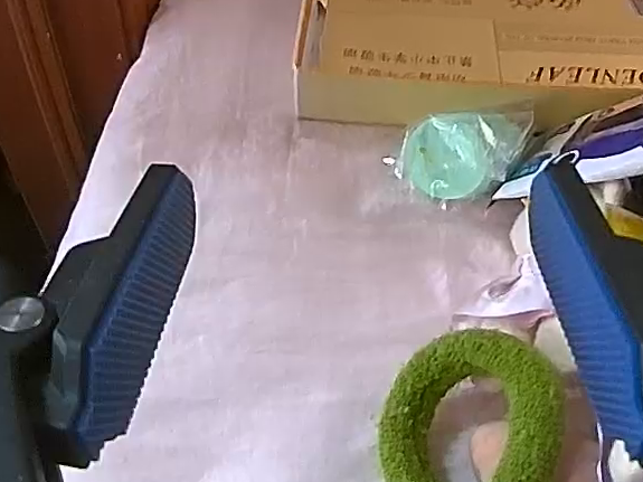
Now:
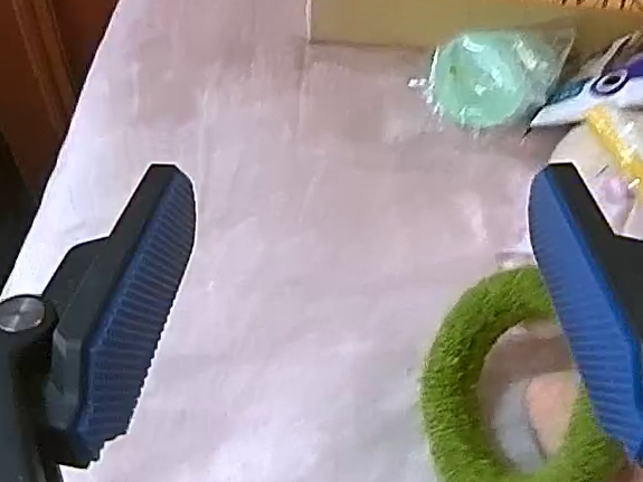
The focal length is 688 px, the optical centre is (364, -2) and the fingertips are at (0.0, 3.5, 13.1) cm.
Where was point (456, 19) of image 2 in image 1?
[432, 98]
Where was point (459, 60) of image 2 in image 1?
[428, 141]
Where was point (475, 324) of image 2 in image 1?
[425, 379]
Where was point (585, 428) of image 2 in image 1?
[510, 471]
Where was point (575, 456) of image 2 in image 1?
out of view
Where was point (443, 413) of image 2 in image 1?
[395, 453]
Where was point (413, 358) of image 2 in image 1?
[374, 407]
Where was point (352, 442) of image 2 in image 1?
[319, 477]
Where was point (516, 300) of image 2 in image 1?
[459, 359]
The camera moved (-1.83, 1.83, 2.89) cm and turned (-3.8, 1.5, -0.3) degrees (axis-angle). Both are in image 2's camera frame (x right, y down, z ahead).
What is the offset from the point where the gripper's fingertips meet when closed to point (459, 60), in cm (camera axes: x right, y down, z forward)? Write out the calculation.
Match in image 1: (428, 141)
Lens distortion: small
Corrected for the turn = (428, 141) rotated by (3.8, -1.5, 0.3) degrees = (409, 94)
Parallax in x = 409 - 459 = -50 px
Pixels from centre = 409 - 364 = 45 px
Depth = (focal length * move right - pixels from centre * move ahead) / parallax = (688 * (-1.83) - 45 * 2.89) / (-50) = (-1259.04 - 130.05) / (-50) = -1389.09 / (-50) = 27.8 cm
Right of the camera = (x - centre x) * depth / focal length = (459 - 364) * 27.8 / 688 = 3.8 cm
Down from the camera = (y - centre y) * depth / focal length = (60 - (-2)) * 27.8 / 688 = 2.5 cm
Offset = (right, down, depth) - fingertips = (3.8, 2.5, 27.8) - (0.0, 3.5, 13.1) = (3.8, -1.0, 14.7) cm
If I closed now, would that point be between the fingertips? no
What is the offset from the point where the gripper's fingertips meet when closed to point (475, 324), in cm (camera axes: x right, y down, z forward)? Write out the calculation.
Match in image 1: (425, 379)
Lens distortion: large, but it mostly cancels out here
Corrected for the turn = (425, 379) rotated by (3.8, -1.5, 0.3) degrees = (403, 321)
Parallax in x = 403 - 475 = -72 px
Pixels from centre = 403 - 364 = 39 px
Depth = (focal length * move right - pixels from centre * move ahead) / parallax = (688 * (-1.83) - 39 * 2.89) / (-72) = (-1259.04 - 112.71) / (-72) = -1371.75 / (-72) = 19.1 cm
Right of the camera: about 3.4 cm
Down from the camera: about 10.0 cm
Offset = (right, down, depth) - fingertips = (3.4, 10.0, 19.1) - (0.0, 3.5, 13.1) = (3.4, 6.5, 6.0) cm
If I closed now, would that point be between the fingertips? no
